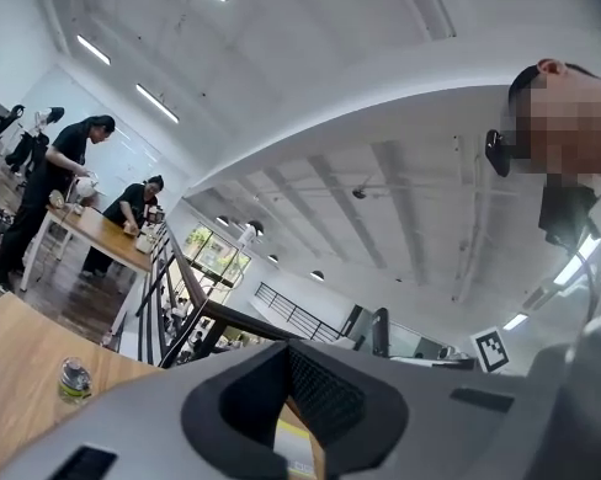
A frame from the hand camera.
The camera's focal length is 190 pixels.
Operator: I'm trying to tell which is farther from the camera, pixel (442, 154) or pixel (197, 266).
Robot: Farther: pixel (197, 266)
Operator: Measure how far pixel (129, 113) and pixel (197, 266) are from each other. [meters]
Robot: That's roughly 5.36 meters.
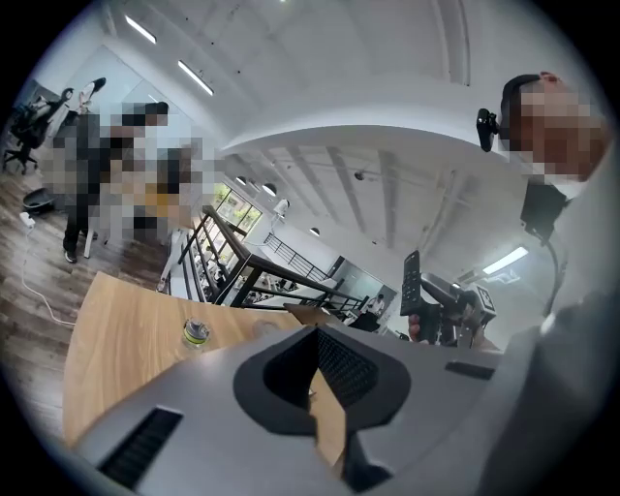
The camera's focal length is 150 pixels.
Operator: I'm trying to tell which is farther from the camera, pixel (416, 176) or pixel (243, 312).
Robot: Farther: pixel (416, 176)
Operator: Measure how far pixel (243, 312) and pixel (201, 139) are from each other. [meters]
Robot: That's roughly 4.95 meters.
